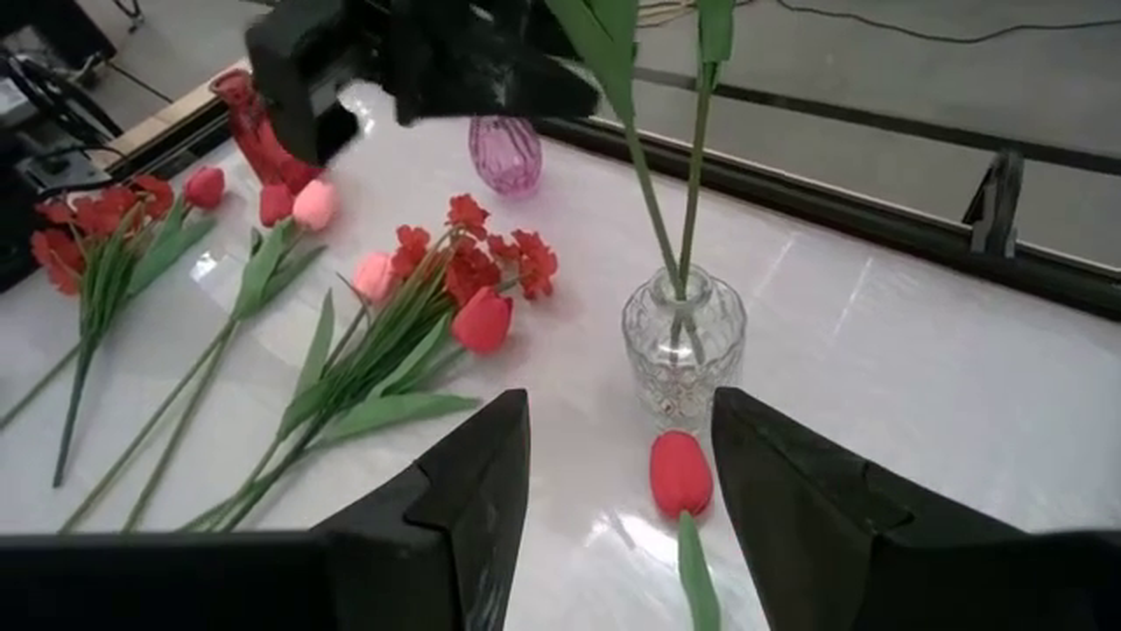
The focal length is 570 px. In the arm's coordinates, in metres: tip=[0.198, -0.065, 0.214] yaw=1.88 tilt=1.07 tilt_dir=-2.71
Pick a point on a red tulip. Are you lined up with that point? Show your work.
Red tulip: pixel (680, 474)
Where the gripper would land if it went straight down: below the picture
Offset right in the picture ~ 0.007 m
Offset up in the picture ~ 0.071 m
Picture right, in the arm's axes = (cos(yaw), sin(yaw)) = (cos(1.88), sin(1.88)) = (-0.304, 0.953)
Picture up, in the arm's axes = (-sin(yaw), cos(yaw)) = (-0.953, -0.304)
Move = offset right * picture right + offset up * picture up = 0.007 * (-0.304, 0.953) + 0.071 * (-0.953, -0.304) = (-0.070, -0.015) m
Target = tip + move = (0.198, -0.065) + (-0.070, -0.015) = (0.128, -0.080) m
Distance to move = sqrt((-0.070)**2 + (-0.015)**2) = 0.072 m
Lined up (within 0.02 m)? 0.072 >= 0.02, so no
